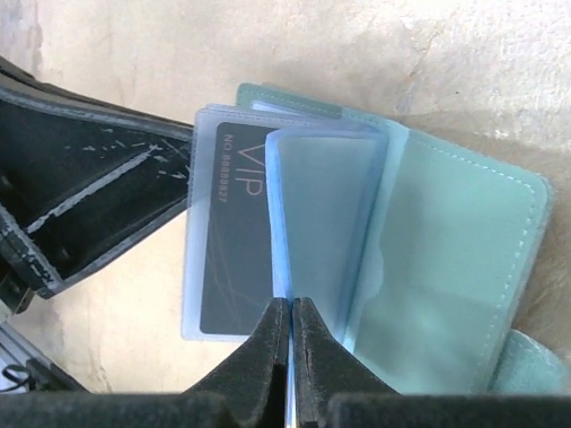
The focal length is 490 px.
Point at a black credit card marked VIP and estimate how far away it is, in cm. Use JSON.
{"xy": [236, 293], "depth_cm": 18.9}
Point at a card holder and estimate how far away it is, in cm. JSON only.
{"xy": [455, 225], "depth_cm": 15.5}
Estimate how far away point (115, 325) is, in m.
0.402
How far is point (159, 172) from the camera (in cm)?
17.4
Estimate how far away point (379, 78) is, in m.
0.177
